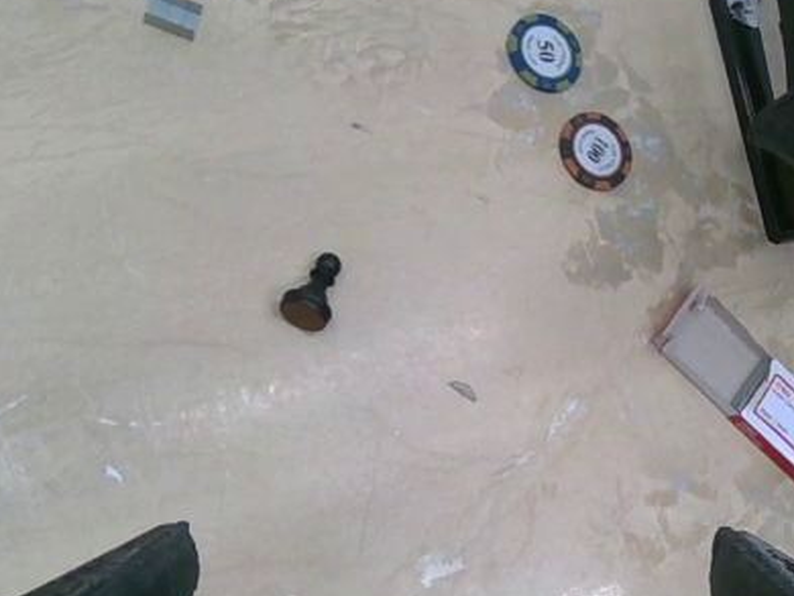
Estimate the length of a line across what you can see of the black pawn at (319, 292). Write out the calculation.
Physical span ~ 3.0 cm
Edge pixels: (291, 323), (339, 273)
Span in the image = sqrt((339 - 291)**2 + (323 - 273)**2) = 69 px
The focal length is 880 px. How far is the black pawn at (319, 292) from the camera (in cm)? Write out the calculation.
Depth = focal length * physical span / span in the image = 880 * 3.0 / 69 = 38.3 cm
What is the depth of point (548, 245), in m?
0.416
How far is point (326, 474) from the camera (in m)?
0.361
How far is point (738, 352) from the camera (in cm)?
45.0
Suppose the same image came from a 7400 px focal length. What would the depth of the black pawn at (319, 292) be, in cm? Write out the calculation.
Depth = focal length * physical span / span in the image = 7400 * 3.0 / 69 = 321.7 cm
